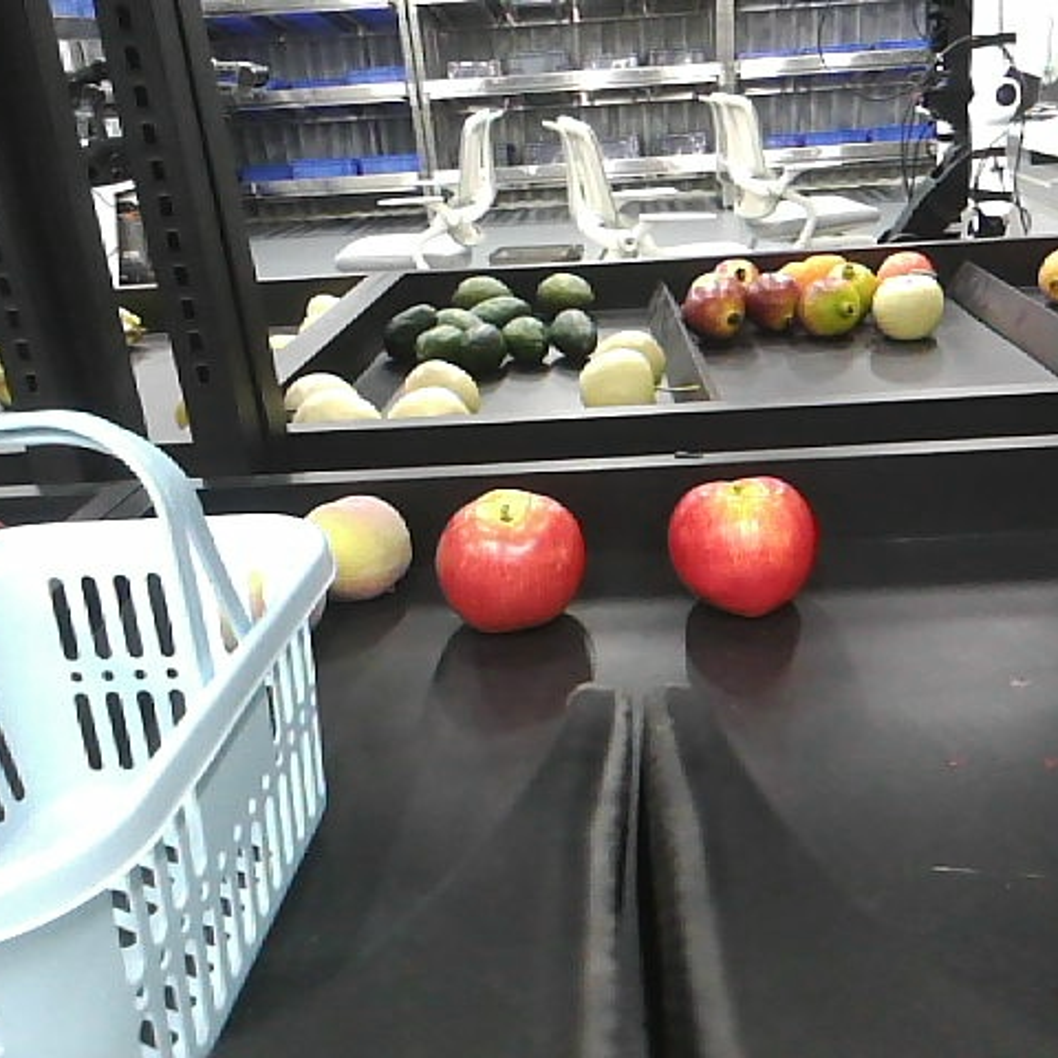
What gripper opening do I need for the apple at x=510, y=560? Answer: Around 9.7 cm, I'd say.
